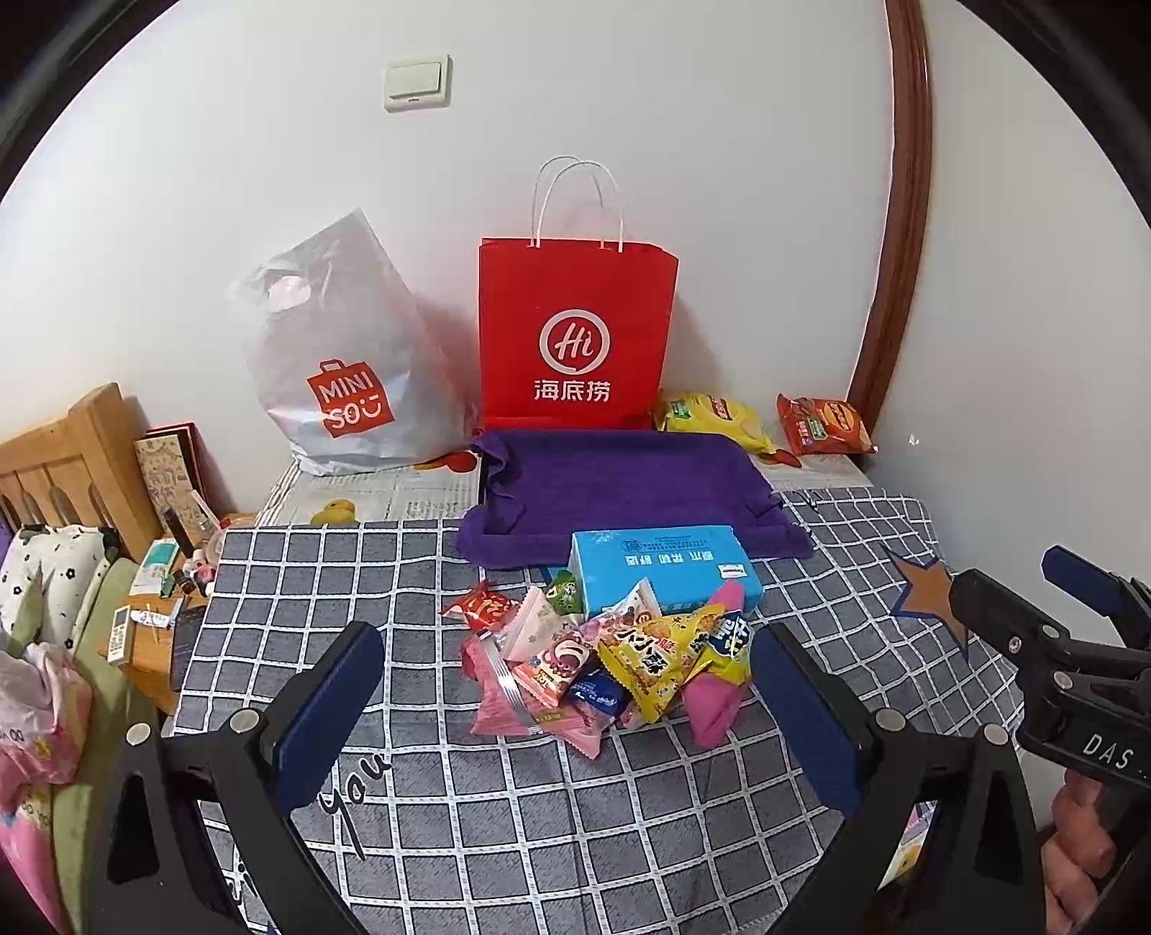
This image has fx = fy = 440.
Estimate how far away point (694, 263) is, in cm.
55.6
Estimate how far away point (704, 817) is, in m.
0.241
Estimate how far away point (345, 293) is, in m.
0.369
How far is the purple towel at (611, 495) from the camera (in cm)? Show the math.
Physical size ≈ 33.6 cm
Endpoints: (485, 500), (771, 489)
Size in the image = √((771 − 485)² + (500 − 489)²) = 286 px
Distance from the camera = focal length × physical size ÷ size in the image = 440 × 33.6 ÷ 286 = 51.7 cm
